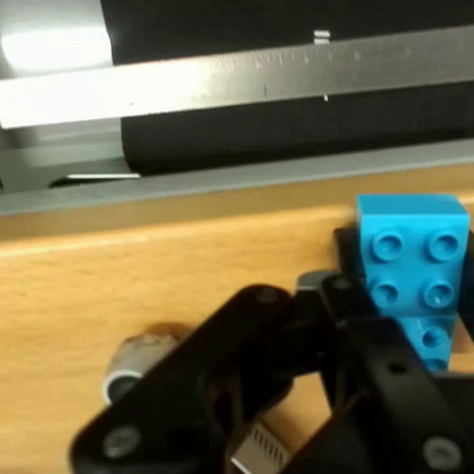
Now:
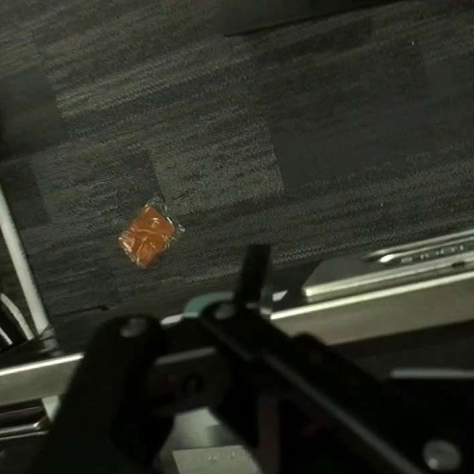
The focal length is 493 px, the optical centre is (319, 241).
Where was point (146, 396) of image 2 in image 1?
on the gripper
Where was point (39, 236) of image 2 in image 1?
out of view
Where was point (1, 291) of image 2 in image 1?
out of view
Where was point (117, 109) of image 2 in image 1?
out of view
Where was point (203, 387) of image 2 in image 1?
on the gripper
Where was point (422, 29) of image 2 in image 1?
out of view
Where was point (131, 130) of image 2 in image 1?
out of view
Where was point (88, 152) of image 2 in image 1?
out of view
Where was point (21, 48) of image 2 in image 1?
out of view
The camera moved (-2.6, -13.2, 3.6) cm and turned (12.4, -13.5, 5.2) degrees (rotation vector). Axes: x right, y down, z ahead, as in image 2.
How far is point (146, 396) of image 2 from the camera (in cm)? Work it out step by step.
Same point in image 1: it moves with the camera, so can't triangulate
Estimated depth ~ 9.4 cm
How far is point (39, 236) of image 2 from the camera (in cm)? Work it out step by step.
Same point in image 1: out of view, so can't triangulate
Estimated depth ~ 139.1 cm
